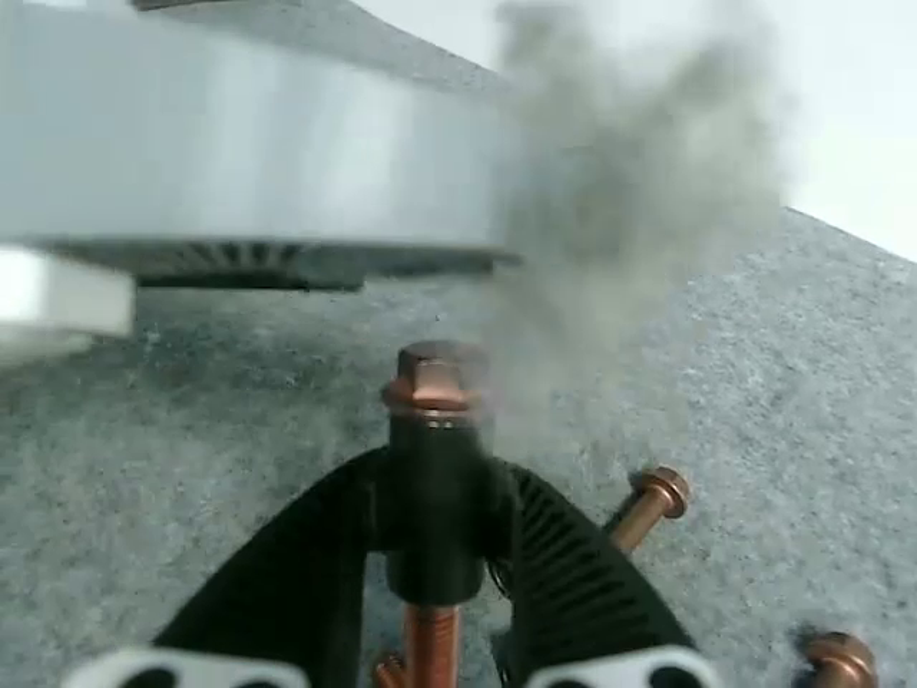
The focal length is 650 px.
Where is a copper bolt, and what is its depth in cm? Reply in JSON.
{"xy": [664, 488], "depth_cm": 22.8}
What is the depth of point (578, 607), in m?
0.086
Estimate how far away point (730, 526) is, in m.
0.233
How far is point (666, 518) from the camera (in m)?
0.231
